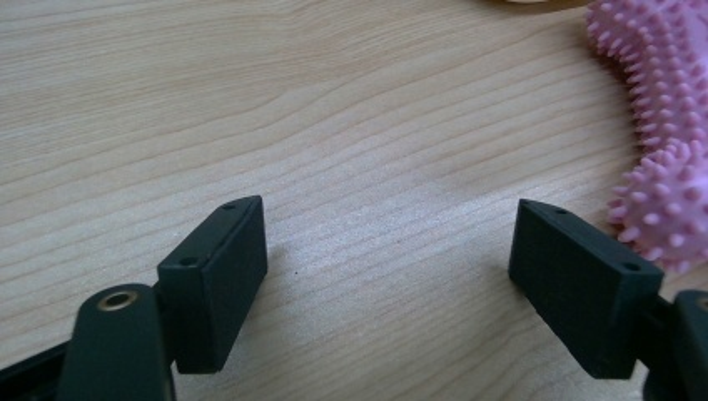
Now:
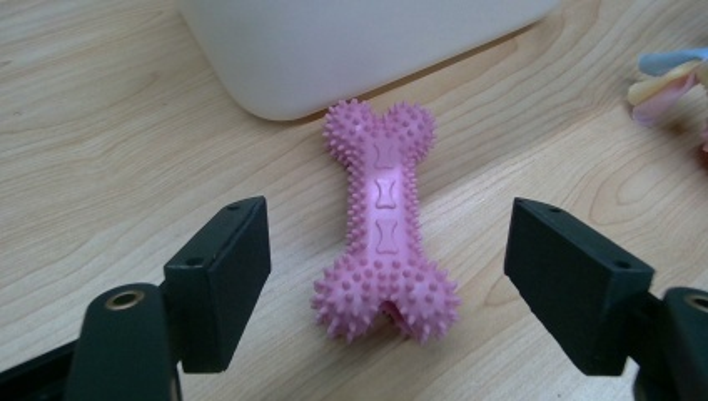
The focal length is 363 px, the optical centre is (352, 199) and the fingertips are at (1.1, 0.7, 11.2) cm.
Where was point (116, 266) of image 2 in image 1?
[313, 129]
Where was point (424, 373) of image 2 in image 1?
out of view
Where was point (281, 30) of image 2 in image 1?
out of view
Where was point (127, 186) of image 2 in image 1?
[323, 47]
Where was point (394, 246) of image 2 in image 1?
out of view
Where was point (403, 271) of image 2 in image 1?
out of view
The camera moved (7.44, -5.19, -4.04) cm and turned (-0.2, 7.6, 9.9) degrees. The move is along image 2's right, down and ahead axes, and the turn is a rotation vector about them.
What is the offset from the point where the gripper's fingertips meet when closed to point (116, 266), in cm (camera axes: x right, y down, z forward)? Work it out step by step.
Same point in image 1: (313, 129)
Lens distortion: small
Without the rotation = (313, 129) rotated by (0.2, -7.6, -9.9) degrees = (251, 138)
Parallax in x = 251 - 116 = 135 px
Pixels from centre = 251 - 352 = -101 px
Depth = (focal length × move right - pixels from centre × move ahead) / parallax = (363 × 7.44 - (-101) × (-4.04)) / 135 = (2700.72 - 408.04) / 135 = 2292.68 / 135 = 17.0 cm
Right of the camera ≈ -11.2 cm
Down from the camera ≈ 3.2 cm
From the fingertips = (right, down, depth) - fingertips = (-11.2, 3.2, 17.0) - (1.1, 0.7, 11.2) = (-12.3, 2.5, 5.8) cm
Would closing now pinch that exact spot? no
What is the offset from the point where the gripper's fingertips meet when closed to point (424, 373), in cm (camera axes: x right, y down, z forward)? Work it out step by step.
Same point in image 1: out of view, so can't triangulate
Depth by eye ≈ 14.7 cm
Right of the camera = (x - centre x) × depth / focal length = (424 - 352) × 14.7 / 363 = 2.9 cm
Down from the camera = (y - centre y) × depth / focal length = (373 - 199) × 14.7 / 363 = 7.0 cm
From the fingertips = (right, down, depth) - fingertips = (2.9, 7.0, 14.7) - (1.1, 0.7, 11.2) = (1.8, 6.3, 3.5) cm
Would closing now pinch that exact spot? no
